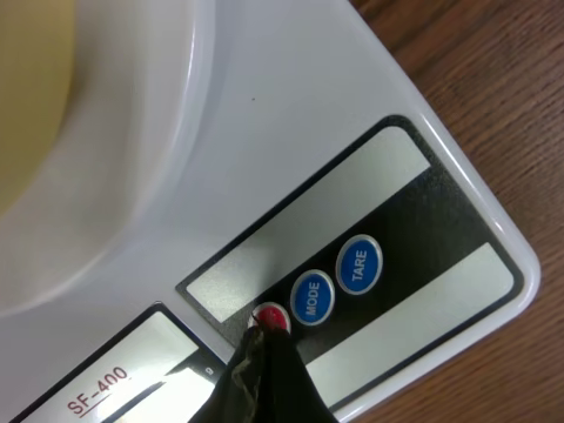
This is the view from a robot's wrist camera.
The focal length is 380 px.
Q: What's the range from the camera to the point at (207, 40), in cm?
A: 7.6 centimetres
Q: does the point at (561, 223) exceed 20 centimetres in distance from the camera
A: no
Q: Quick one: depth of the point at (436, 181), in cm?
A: 8.8 centimetres
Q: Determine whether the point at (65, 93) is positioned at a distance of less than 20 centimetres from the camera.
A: yes
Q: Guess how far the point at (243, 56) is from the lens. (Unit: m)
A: 0.082 metres
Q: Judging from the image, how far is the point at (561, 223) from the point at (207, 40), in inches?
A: 4.1 inches
